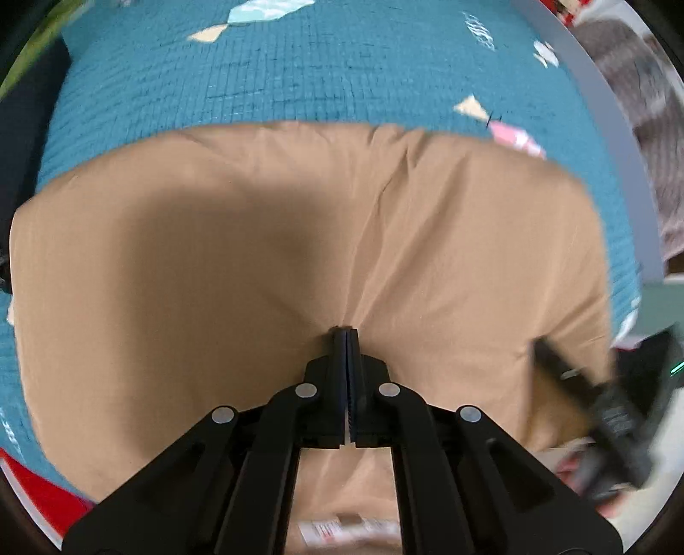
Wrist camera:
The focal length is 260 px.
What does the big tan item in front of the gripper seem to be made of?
It seems to be made of soft, slightly wrinkled fabric.
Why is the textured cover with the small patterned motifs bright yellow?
The textured cover is actually teal-blue, not yellow.
The teal quilted bedspread located at (299, 68) and the spot at (415, 359): which one is nearer to the camera?
the spot at (415, 359)
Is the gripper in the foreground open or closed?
It looks closed.
